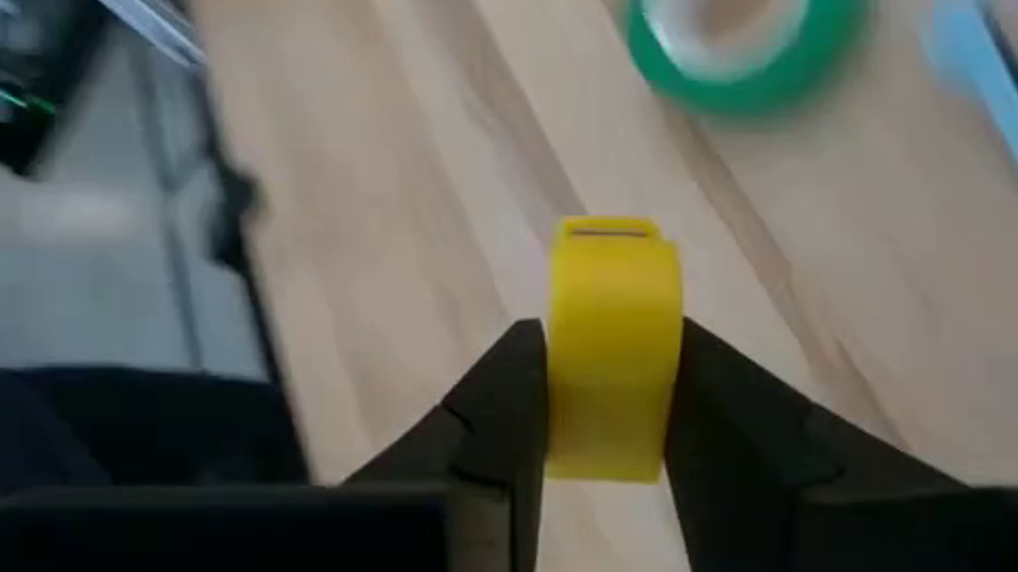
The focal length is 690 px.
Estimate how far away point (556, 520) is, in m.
0.23
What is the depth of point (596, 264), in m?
0.09
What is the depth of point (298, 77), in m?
0.35
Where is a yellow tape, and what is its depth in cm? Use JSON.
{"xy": [615, 317], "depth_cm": 8.8}
